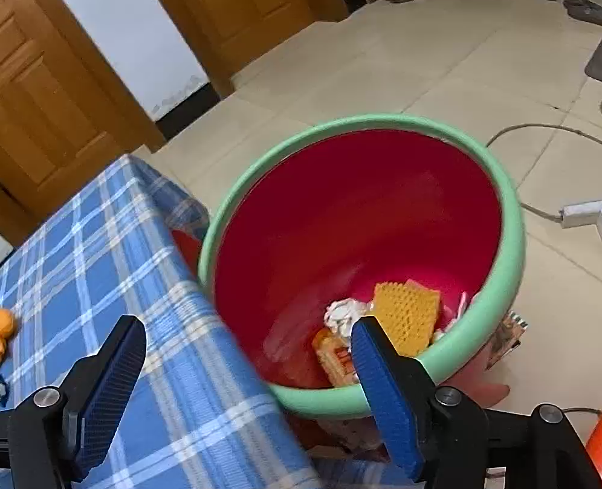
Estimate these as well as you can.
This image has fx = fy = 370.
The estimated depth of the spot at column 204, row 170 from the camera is 56.8 inches.
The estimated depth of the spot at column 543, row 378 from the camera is 21.9 inches.
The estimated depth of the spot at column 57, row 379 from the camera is 9.3 inches.
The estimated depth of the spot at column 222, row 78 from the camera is 69.2 inches.
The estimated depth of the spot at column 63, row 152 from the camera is 65.3 inches.
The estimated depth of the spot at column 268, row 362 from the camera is 13.4 inches.
